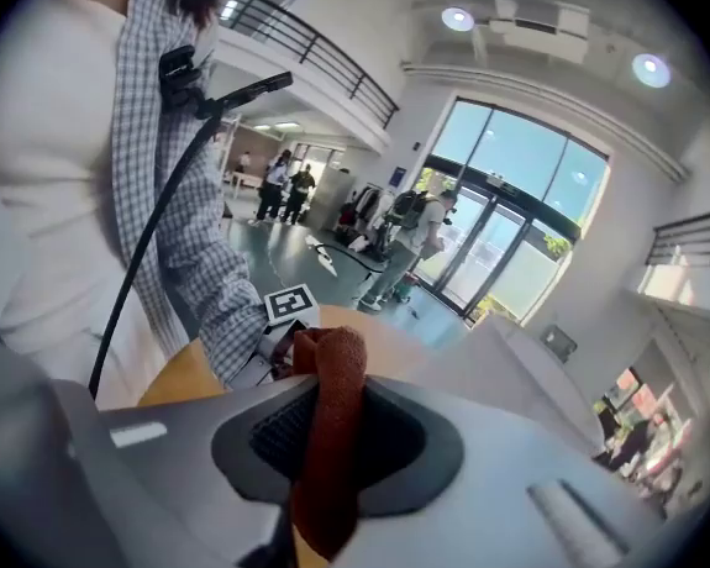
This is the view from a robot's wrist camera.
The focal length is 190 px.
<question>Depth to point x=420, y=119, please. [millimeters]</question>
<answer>It's 3269 mm away.</answer>
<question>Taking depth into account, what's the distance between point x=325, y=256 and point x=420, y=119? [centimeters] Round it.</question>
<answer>376 cm</answer>
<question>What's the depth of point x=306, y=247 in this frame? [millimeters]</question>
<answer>Roughly 3202 mm.</answer>
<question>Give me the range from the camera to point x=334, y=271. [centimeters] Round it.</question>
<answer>281 cm, roughly.</answer>
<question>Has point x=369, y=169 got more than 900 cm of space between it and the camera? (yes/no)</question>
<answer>No</answer>
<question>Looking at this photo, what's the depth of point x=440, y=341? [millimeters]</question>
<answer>About 2348 mm from the camera.</answer>
